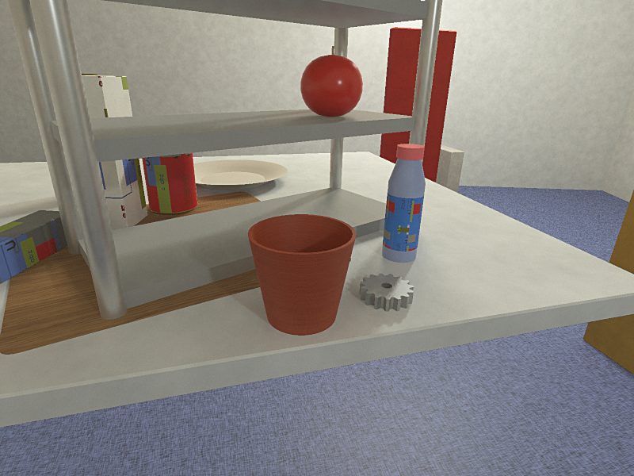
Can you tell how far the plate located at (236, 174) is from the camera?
85.2 cm
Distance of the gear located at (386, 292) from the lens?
37.9 cm
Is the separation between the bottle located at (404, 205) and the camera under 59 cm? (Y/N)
Y
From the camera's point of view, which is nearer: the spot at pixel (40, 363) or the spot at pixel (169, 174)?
the spot at pixel (40, 363)
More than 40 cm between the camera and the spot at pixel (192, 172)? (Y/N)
Y
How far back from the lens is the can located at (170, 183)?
58.5 cm
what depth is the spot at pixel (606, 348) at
146.0 cm
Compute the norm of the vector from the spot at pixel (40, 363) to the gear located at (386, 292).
29.2 cm
